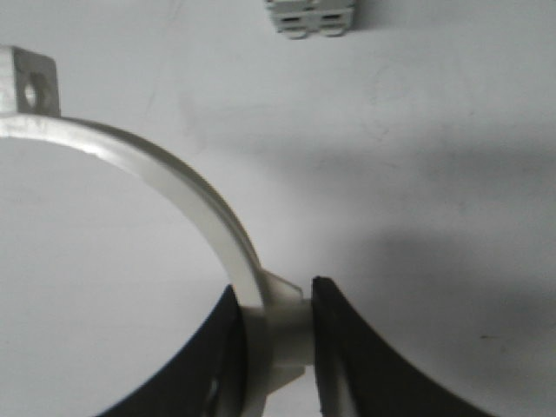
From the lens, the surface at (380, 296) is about 21.1 cm away.
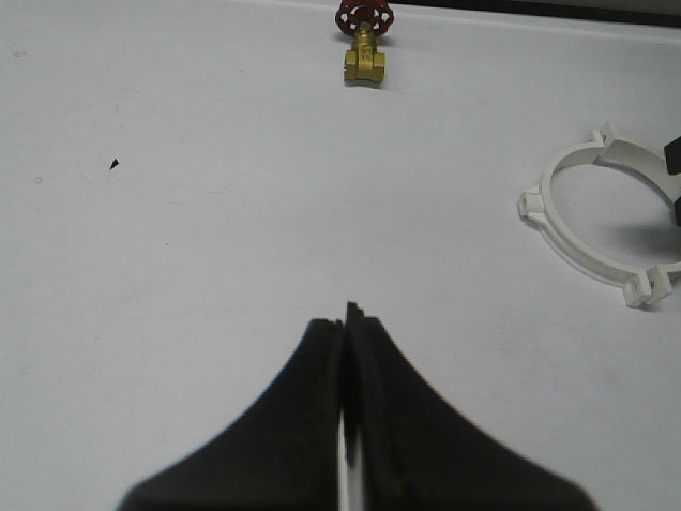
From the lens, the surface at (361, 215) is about 38.4 cm away.
